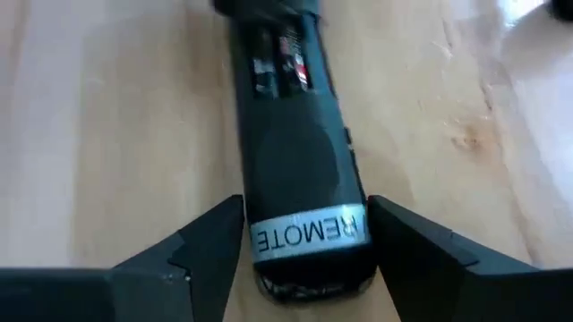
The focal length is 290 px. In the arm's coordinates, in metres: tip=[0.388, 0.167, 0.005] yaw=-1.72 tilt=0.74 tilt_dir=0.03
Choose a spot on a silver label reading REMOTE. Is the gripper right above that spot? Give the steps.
Silver label reading REMOTE: pixel (308, 234)
Going straight down, the gripper lands at: (312, 211)
Error right in the image ≈ 0.000 m
Error up in the image ≈ -0.010 m
Image right, in the arm's axes = (cos(yaw), sin(yaw)) = (cos(-1.72), sin(-1.72)) = (-0.149, -0.989)
Image up, in the arm's axes = (-sin(yaw), cos(yaw)) = (0.989, -0.149)
Move = error right × image right + error up × image up = 0.000 × (-0.149, -0.989) + (-0.010) × (0.989, -0.149) = (-0.010, 0.001) m
Goal = tip + move = (0.388, 0.167) + (-0.010, 0.001) = (0.378, 0.168) m
Length of the move = √((-0.010)² + 0.001²) = 0.010 m
Lined up (within 0.02 m)? 0.010 < 0.02, so yes
